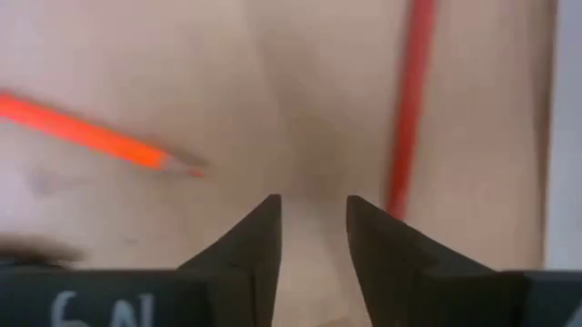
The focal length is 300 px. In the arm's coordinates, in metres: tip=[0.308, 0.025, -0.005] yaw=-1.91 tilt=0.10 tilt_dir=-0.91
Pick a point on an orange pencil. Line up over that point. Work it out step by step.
Orange pencil: at (27, 113)
Going straight down, the gripper lands at: (314, 202)
Offset right in the image ≈ -0.096 m
Offset up in the image ≈ 0.036 m
Image right, in the arm's axes = (cos(yaw), sin(yaw)) = (cos(-1.91), sin(-1.91)) = (-0.333, -0.943)
Image up, in the arm's axes = (-sin(yaw), cos(yaw)) = (0.943, -0.333)
Move = offset right × image right + offset up × image up = -0.096 × (-0.333, -0.943) + 0.036 × (0.943, -0.333) = (0.066, 0.079) m
New position = tip + move = (0.308, 0.025) + (0.066, 0.079) = (0.374, 0.104) m
Length of the move = √(0.066² + 0.079²) = 0.103 m
Already lined up (within 0.02 m)? 0.103 ≥ 0.02, so no
